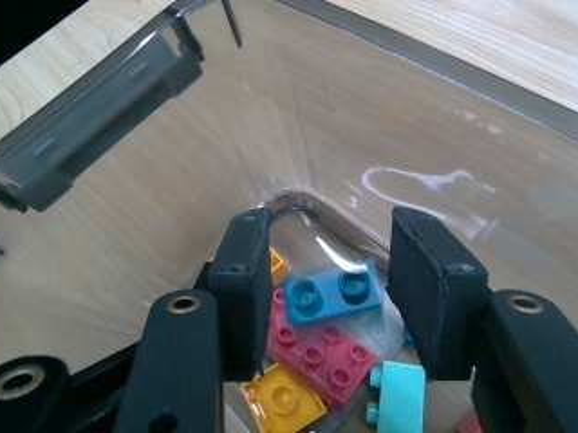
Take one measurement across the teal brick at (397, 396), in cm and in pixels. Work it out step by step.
Actual span ≈ 2.0 cm
Endpoints: (378, 396), (423, 396)
Span in the image = 423 - 378 = 45 px
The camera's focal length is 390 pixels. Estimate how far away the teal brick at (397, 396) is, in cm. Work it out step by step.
Distance from the camera = focal length · actual span / span in the image = 390 · 2.0 / 45 = 17.3 cm
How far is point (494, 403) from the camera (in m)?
0.063
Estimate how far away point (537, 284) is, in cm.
20.8
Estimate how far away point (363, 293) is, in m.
0.196
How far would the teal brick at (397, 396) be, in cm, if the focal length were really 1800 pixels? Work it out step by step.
Distance from the camera = focal length · actual span / span in the image = 1800 · 2.0 / 45 = 80.0 cm
